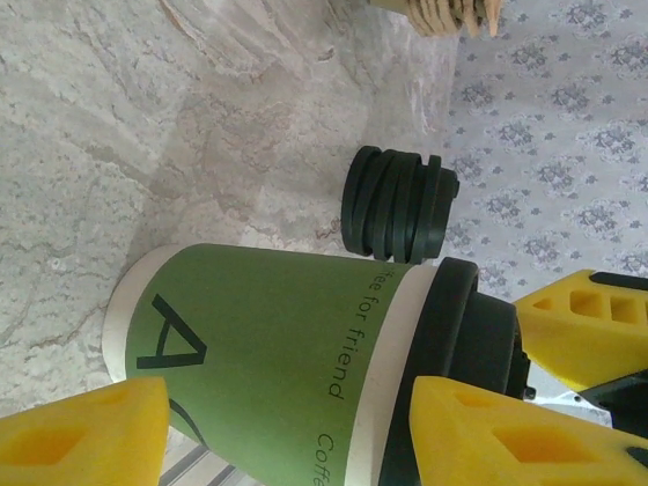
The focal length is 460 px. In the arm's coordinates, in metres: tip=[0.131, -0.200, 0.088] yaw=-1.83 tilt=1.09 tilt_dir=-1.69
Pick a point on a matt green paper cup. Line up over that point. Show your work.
Matt green paper cup: at (289, 356)
Where the gripper would land: (32, 308)
Error right in the picture ≈ 0.018 m
Error up in the picture ≈ -0.003 m
Picture right, in the arm's axes = (cos(yaw), sin(yaw)) = (cos(-1.83), sin(-1.83)) = (-0.256, -0.967)
Picture up, in the arm's axes = (-sin(yaw), cos(yaw)) = (0.967, -0.256)
Move = error right × picture right + error up × picture up = 0.018 × (-0.256, -0.967) + (-0.003) × (0.967, -0.256) = (-0.008, -0.017) m
Target = tip + move = (0.131, -0.200) + (-0.008, -0.017) = (0.123, -0.217) m
Length of the move = √((-0.008)² + (-0.017)²) = 0.019 m
Lined up before moving (within 0.02 m)? 0.019 < 0.02, so yes
